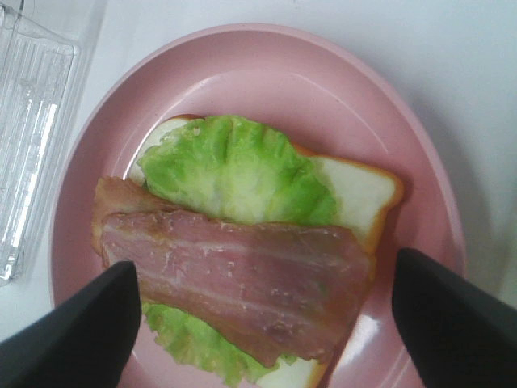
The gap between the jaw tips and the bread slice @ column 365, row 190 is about 6.0 centimeters.
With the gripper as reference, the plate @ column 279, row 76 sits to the right.
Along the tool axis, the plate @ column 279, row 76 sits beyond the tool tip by 9.0 centimeters.
